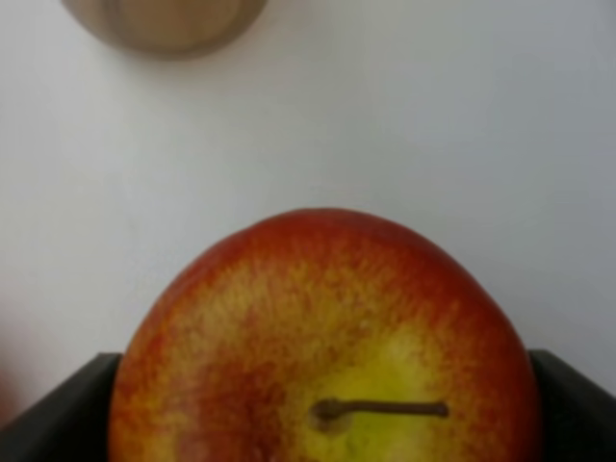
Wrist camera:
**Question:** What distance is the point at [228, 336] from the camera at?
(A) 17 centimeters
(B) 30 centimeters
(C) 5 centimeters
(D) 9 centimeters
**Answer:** (D) 9 centimeters

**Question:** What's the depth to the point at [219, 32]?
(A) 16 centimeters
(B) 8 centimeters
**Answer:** (A) 16 centimeters

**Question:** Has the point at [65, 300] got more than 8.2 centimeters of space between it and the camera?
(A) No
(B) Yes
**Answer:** (B) Yes

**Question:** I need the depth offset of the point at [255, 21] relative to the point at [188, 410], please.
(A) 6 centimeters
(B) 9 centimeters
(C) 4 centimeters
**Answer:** (B) 9 centimeters

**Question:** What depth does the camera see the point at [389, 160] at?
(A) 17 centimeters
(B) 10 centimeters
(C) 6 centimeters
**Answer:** (A) 17 centimeters

